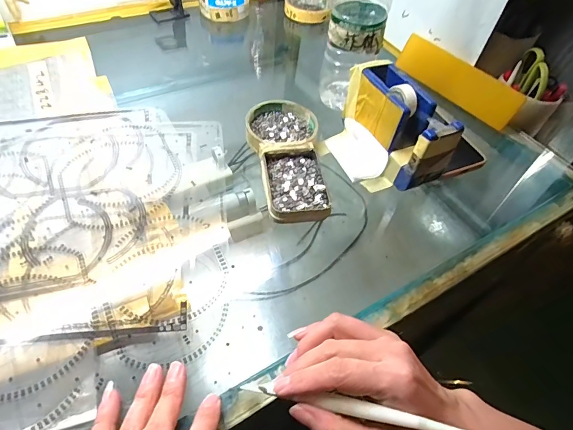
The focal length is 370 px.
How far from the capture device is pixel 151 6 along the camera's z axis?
645 millimetres

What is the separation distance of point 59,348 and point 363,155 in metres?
0.33

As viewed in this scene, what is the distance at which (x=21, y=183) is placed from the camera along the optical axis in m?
0.36

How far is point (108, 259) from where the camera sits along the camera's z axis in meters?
0.31

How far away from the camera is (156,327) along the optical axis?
11.16 inches

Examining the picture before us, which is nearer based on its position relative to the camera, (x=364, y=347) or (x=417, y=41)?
(x=364, y=347)

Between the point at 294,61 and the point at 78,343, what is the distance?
2.663 feet

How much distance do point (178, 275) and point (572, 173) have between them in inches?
18.64

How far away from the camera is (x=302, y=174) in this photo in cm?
39.7

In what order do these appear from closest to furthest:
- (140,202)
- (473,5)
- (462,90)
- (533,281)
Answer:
(140,202) → (473,5) → (462,90) → (533,281)

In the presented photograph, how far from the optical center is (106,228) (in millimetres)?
328

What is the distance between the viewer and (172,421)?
236 millimetres

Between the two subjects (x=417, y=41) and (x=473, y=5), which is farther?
(x=417, y=41)

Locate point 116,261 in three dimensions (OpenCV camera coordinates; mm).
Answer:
(-140, 38, 307)

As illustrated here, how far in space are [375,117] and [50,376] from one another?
1.206 ft

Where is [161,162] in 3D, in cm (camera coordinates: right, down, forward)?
(-12.9, -5.4, 38.7)

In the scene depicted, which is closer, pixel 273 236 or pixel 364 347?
pixel 364 347

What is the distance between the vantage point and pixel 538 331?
1414 millimetres

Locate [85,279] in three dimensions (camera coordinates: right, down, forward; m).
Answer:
(-0.158, 0.051, 0.295)

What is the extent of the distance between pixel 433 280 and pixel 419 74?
0.37 m

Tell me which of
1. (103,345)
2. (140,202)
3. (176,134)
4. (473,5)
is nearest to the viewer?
(103,345)

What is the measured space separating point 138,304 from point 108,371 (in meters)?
0.05

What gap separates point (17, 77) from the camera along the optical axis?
1.522 ft
